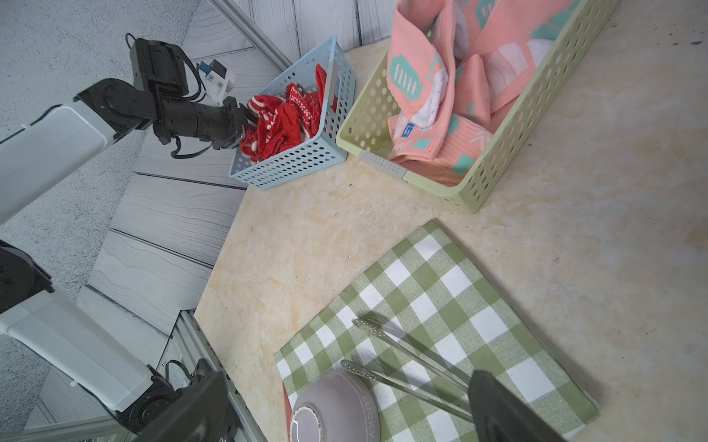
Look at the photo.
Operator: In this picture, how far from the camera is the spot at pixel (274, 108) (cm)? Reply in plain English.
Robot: Looks like 50.7 cm.
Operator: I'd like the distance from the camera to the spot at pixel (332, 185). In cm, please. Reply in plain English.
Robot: I'd say 46.5 cm.
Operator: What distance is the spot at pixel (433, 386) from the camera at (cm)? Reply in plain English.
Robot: Looks like 25.9 cm.
